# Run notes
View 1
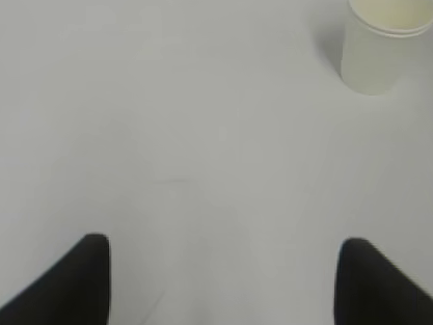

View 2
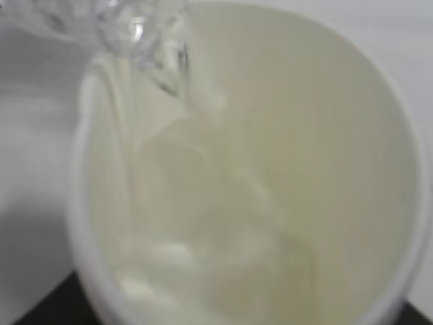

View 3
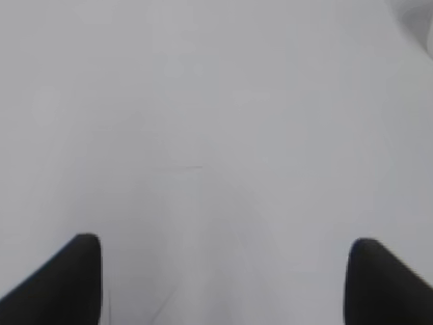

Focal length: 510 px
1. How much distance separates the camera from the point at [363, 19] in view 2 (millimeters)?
292
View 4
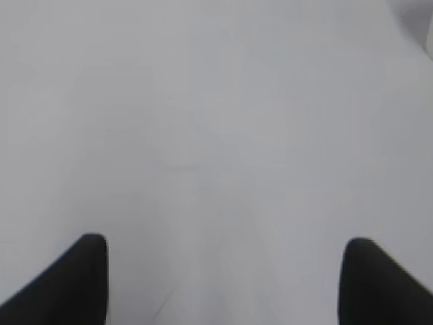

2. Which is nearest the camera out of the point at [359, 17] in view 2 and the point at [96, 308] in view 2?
point at [96, 308] in view 2
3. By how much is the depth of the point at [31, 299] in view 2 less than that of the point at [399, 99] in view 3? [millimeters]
268
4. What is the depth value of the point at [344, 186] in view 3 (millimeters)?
391
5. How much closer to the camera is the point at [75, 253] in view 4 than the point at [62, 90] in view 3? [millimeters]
346
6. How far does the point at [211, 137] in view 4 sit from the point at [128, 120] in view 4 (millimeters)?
73
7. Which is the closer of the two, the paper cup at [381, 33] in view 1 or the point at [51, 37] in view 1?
paper cup at [381, 33] in view 1
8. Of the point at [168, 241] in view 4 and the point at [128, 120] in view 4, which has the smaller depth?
point at [168, 241] in view 4
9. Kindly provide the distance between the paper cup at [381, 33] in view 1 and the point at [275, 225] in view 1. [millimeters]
166
